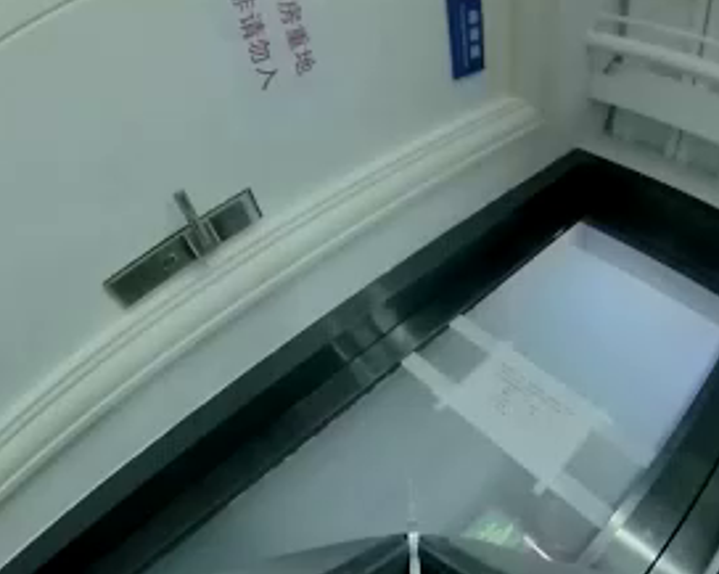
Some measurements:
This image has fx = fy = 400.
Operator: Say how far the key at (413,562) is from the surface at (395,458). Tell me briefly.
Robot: That's roughly 84.8 centimetres.
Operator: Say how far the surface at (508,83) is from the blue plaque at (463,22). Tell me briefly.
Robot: That's roughly 28.1 centimetres.
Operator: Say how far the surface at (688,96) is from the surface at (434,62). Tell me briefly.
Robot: That's roughly 103.5 centimetres.
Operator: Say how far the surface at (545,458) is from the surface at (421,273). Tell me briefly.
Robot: That's roughly 58.8 centimetres.
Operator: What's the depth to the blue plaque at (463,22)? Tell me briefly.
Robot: 89.2 centimetres or so.
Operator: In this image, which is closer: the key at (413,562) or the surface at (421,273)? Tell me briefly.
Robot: Looks like the key at (413,562).
